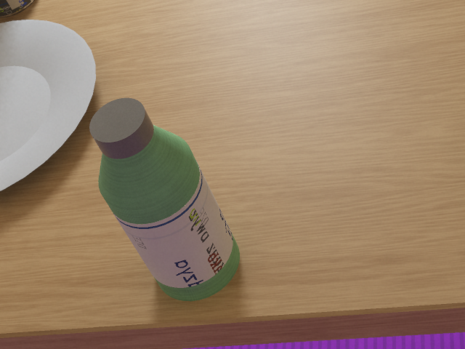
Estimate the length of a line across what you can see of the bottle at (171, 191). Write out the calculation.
Physical span ≈ 5.2 cm
Edges: (120, 224), (201, 173)
Span in the image = sqrt((201 - 120)^2 + (224 - 173)^2) = 96 px
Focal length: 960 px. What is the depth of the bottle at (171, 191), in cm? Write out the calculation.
Depth = focal length * physical span / span in the image = 960 * 5.2 / 96 = 52.0 cm
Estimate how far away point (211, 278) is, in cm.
55.2
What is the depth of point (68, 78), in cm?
70.9
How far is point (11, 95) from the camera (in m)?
0.727
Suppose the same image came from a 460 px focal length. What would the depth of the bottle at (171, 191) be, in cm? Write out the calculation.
Depth = focal length * physical span / span in the image = 460 * 5.2 / 96 = 24.9 cm
